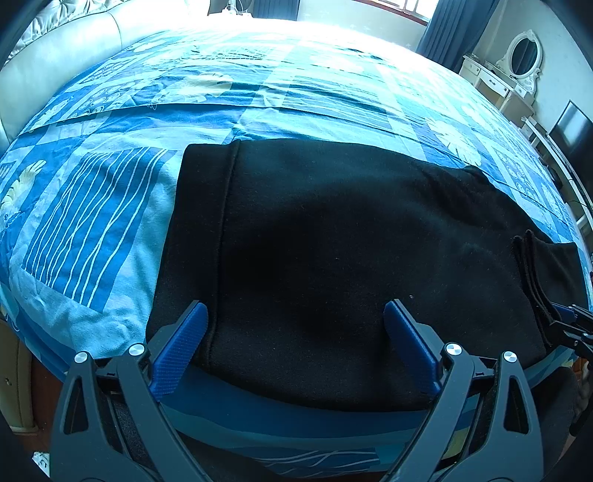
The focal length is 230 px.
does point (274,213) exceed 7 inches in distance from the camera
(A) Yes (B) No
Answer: B
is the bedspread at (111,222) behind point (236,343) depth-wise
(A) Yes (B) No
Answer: A
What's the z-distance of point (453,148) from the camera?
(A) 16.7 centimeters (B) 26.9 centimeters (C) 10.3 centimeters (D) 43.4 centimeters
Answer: B
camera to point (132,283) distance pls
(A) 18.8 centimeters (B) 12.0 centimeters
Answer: B
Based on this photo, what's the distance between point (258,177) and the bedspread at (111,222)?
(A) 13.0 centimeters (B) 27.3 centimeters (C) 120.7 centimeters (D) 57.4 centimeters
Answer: A
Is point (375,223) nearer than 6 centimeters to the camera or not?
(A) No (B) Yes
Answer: A
